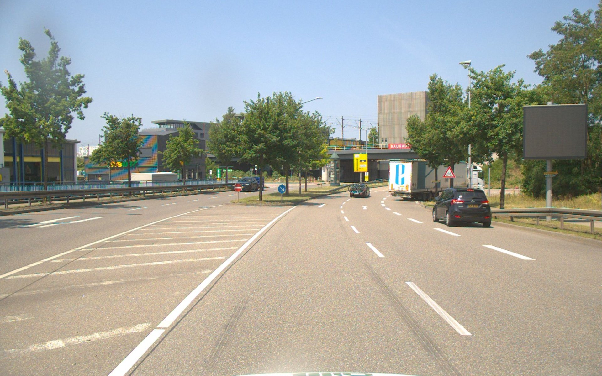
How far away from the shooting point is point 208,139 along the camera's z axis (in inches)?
2405

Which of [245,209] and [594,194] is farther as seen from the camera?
[594,194]

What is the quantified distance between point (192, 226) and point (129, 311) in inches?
476

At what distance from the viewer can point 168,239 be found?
1374cm

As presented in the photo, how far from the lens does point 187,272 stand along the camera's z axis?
8707 millimetres

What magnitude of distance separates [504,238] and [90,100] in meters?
20.8

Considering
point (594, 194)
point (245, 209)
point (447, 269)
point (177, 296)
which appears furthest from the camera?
point (594, 194)

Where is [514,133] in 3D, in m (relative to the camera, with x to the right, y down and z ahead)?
(9.65, -2.29, 23.41)

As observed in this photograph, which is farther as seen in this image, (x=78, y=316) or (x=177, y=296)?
(x=177, y=296)

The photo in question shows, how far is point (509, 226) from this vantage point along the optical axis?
69.7 ft

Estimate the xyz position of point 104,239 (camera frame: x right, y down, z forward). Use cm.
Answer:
(-538, 139, 1350)

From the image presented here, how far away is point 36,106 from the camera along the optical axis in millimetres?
26509

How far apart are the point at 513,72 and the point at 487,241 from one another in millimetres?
12617

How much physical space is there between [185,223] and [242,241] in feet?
20.7

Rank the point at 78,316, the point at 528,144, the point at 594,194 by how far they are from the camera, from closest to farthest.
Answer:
the point at 78,316 → the point at 528,144 → the point at 594,194

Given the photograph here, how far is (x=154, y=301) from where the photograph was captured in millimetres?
6559

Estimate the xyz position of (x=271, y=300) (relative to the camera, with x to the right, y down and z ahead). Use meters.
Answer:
(-0.46, 1.49, 6.82)

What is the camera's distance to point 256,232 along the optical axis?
646 inches

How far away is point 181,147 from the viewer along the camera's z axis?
164ft

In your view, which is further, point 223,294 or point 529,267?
point 529,267

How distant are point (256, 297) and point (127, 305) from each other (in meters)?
1.65

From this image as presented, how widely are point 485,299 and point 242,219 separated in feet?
52.1

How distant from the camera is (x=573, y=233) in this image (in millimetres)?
16479
